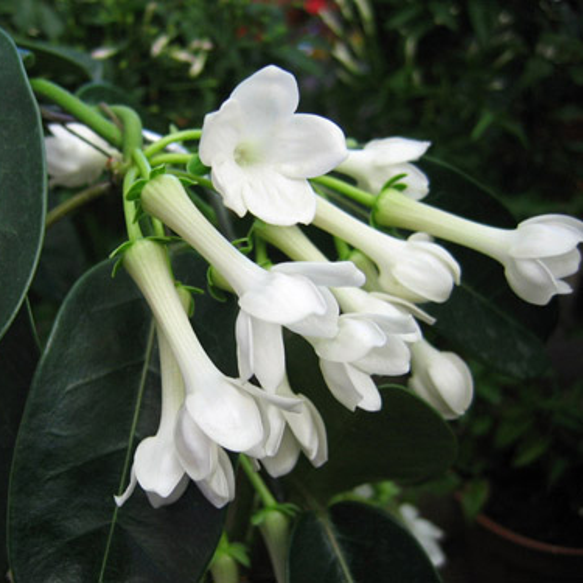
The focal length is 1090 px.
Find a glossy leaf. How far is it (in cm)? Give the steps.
Location: (487, 288)
Opposite edges: (443, 164), (516, 377)
Size in pixels = sqrt((516 - 443)**2 + (377 - 164)**2) = 225 px
Real size ~ 5.4 cm
Depth = focal length * real size / size in pixels = 1090 * 5.4 / 225 = 26.2 cm
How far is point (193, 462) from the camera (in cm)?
18.8
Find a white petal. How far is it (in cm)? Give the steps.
Location: (324, 272)
Opposite edges: (272, 266), (363, 277)
Size in pixels = sqrt((363 - 272)**2 + (277 - 266)**2) = 92 px
Real size ~ 1.6 cm
Depth = focal length * real size / size in pixels = 1090 * 1.6 / 92 = 19.0 cm
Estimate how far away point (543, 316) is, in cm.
26.0
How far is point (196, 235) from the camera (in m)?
0.204
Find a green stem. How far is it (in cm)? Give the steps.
Location: (78, 109)
Opposite edges: (31, 80), (120, 139)
Size in pixels = sqrt((120 - 31)**2 + (139 - 80)**2) = 107 px
Real size ~ 2.4 cm
Depth = focal length * real size / size in pixels = 1090 * 2.4 / 107 = 24.4 cm
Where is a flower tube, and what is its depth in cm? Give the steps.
Location: (255, 285)
Opposite edges: (148, 184), (328, 336)
Size in pixels = sqrt((328 - 148)**2 + (336 - 184)**2) = 236 px
Real size ~ 4.1 cm
Depth = focal length * real size / size in pixels = 1090 * 4.1 / 236 = 18.9 cm
